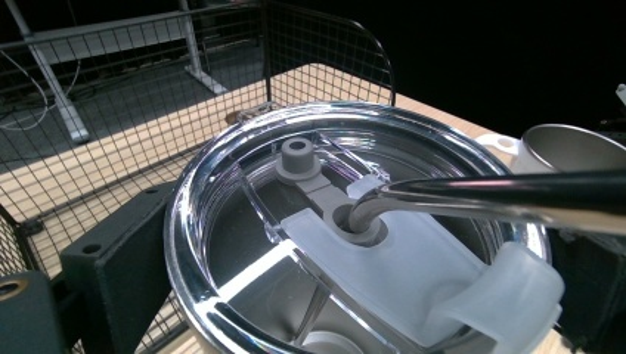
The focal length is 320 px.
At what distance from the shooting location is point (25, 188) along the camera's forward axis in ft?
1.186

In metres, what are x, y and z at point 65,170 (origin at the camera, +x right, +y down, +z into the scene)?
(-0.300, -0.008, 0.385)

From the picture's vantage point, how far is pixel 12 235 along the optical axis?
30.7 centimetres

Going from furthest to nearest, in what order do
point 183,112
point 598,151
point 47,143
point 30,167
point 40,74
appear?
1. point 40,74
2. point 47,143
3. point 183,112
4. point 30,167
5. point 598,151

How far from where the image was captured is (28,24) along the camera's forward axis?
1.492 m

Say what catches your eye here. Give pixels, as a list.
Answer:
- clear lid (296, 221)
- bent metal straw (479, 196)

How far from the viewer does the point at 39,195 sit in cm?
35.2

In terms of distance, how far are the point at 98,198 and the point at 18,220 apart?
7.3 centimetres

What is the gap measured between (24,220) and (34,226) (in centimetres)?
1.9

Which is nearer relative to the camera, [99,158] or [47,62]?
[99,158]

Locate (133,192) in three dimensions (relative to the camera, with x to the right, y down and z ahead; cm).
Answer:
(-20.1, 1.7, 35.7)

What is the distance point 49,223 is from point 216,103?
280mm

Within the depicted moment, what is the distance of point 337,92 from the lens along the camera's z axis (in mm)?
571

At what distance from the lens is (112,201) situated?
1.134ft

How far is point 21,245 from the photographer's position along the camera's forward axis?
300mm

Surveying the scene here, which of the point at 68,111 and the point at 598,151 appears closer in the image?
the point at 598,151

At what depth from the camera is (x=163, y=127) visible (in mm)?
463

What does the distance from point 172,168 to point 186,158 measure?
24 millimetres
